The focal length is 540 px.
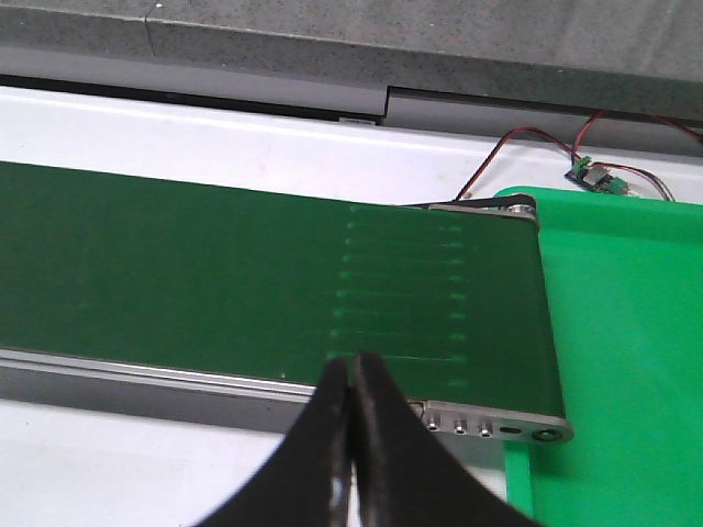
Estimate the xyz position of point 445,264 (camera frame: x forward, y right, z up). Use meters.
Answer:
(0.355, 0.060, -0.008)

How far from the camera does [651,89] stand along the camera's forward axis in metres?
0.465

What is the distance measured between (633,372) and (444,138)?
0.280 meters

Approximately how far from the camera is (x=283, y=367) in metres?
0.303

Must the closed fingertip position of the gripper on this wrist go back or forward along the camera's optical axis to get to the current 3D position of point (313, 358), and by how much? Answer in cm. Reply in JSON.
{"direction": "forward", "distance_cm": 19.0}

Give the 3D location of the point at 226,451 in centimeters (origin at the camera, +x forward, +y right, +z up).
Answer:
(33.6, -8.0, -12.4)

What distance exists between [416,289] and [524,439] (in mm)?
106

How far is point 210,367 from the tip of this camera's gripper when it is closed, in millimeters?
203

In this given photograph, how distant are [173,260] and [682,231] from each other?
405 millimetres

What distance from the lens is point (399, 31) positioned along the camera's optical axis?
48.7cm

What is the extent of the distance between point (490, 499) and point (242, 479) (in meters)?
0.295

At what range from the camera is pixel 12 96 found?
0.557m

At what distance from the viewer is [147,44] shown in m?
0.499

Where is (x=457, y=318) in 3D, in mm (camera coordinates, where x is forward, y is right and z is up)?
(329, 62, -41)

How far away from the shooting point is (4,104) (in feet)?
1.795

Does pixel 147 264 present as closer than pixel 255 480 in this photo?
No

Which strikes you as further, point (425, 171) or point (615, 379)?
point (425, 171)

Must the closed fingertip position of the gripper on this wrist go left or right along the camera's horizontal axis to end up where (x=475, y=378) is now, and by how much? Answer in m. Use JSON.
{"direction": "right", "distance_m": 0.067}

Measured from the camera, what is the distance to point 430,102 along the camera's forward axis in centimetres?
52.8

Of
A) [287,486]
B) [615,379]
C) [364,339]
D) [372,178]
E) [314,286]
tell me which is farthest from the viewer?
[372,178]

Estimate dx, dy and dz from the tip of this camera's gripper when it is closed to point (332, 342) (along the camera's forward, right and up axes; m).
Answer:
(0.197, -0.014, -0.021)

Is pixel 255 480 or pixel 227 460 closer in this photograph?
pixel 255 480

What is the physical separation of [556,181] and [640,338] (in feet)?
0.568

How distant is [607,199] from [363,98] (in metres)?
0.245

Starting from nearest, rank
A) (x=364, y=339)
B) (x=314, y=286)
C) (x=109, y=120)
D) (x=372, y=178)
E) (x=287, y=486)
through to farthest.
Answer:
(x=287, y=486) → (x=364, y=339) → (x=314, y=286) → (x=372, y=178) → (x=109, y=120)

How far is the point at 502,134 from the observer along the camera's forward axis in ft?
1.791

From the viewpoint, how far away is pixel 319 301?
33.2 centimetres
